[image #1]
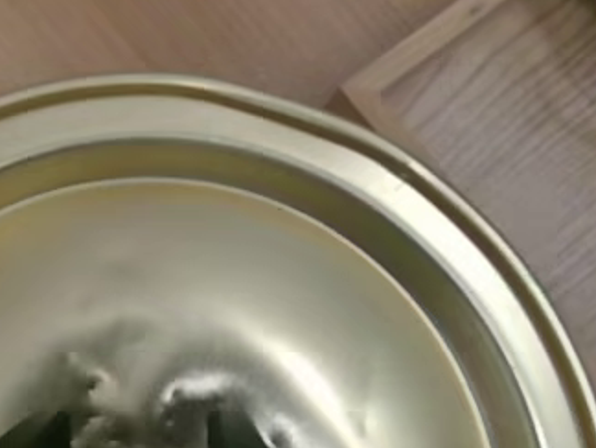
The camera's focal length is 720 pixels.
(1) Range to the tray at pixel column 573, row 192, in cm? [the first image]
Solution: About 22.6 centimetres
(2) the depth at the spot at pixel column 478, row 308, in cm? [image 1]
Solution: About 14.3 centimetres
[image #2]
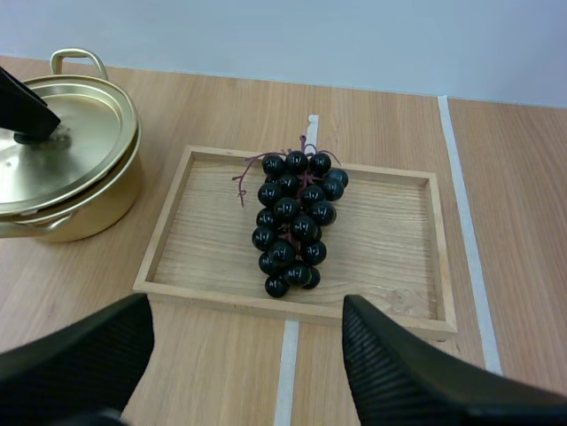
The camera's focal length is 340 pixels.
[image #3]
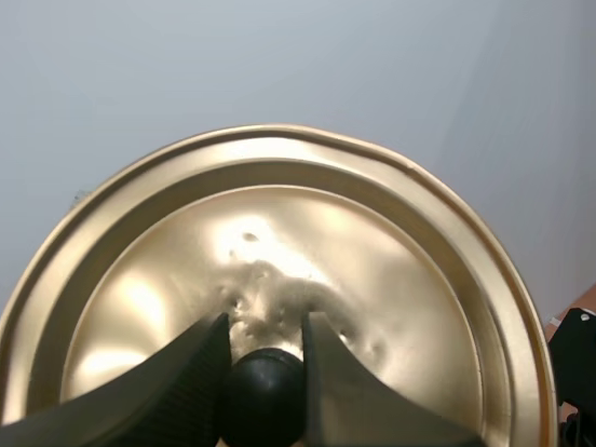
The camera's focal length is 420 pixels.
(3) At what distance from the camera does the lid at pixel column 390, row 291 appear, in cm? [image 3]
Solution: About 13.8 centimetres
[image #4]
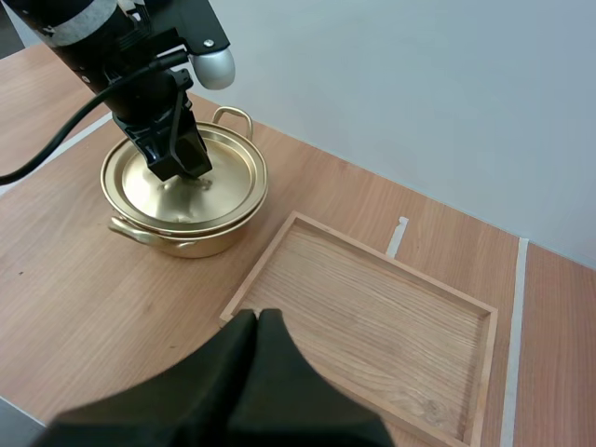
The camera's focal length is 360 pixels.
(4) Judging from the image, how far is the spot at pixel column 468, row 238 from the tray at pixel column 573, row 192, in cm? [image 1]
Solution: About 9.5 centimetres
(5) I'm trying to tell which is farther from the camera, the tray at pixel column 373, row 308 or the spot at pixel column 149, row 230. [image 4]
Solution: The tray at pixel column 373, row 308
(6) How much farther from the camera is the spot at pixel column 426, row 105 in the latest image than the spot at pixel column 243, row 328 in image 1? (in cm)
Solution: 28.9 centimetres
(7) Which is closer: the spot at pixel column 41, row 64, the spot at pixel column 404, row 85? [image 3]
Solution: The spot at pixel column 41, row 64
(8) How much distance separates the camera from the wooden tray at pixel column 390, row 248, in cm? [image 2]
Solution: About 31.6 centimetres
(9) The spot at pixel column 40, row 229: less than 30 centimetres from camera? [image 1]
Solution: Yes
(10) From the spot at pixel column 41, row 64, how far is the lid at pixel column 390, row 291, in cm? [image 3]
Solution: About 35.7 centimetres
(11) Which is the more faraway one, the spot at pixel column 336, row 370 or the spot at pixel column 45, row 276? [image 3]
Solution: The spot at pixel column 45, row 276
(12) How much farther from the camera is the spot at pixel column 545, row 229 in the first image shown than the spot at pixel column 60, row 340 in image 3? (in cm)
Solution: 8.5 centimetres
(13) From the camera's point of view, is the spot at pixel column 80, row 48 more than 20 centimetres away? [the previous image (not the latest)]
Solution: Yes
